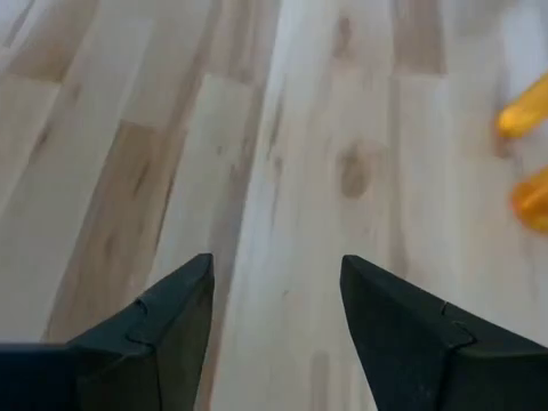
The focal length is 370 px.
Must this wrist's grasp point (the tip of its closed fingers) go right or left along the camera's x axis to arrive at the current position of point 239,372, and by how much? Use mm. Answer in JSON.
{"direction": "left", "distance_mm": 21}

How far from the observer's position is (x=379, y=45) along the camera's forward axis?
0.951ft

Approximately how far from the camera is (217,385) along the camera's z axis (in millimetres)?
180

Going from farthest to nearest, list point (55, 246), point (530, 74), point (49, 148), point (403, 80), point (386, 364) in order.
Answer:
point (530, 74), point (403, 80), point (49, 148), point (55, 246), point (386, 364)

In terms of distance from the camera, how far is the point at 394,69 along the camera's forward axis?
28.2 centimetres

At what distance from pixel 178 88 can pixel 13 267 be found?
146 millimetres

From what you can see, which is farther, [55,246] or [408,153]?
[408,153]

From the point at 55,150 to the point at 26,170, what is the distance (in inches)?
0.78

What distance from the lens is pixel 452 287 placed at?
0.22 m

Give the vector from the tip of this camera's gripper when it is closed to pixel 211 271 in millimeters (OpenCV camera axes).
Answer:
(-20, -2, -10)

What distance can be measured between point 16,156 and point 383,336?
0.22 meters

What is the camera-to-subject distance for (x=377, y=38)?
29.3 centimetres

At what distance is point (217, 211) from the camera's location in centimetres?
21.6

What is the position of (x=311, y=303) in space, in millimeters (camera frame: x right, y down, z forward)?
(20, 54, 204)

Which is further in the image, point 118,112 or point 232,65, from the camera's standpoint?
point 232,65

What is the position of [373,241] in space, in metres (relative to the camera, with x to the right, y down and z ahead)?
(0.059, 0.022, 0.224)

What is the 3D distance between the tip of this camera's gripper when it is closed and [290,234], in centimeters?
10.8

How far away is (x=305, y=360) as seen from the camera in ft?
0.63

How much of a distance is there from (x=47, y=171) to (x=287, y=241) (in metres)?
0.15

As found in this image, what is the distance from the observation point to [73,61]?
240 millimetres

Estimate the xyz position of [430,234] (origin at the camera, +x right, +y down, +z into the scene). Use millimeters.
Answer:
(96, 18, 232)

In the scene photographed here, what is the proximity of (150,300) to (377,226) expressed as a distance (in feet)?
0.59

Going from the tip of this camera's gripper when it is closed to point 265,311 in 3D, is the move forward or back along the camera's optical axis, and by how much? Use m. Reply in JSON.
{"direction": "forward", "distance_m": 0.088}

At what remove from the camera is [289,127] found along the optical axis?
247 mm

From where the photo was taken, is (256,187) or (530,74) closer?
(256,187)

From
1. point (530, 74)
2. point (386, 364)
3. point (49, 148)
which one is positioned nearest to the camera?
point (386, 364)

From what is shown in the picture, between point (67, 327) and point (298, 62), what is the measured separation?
0.737 ft
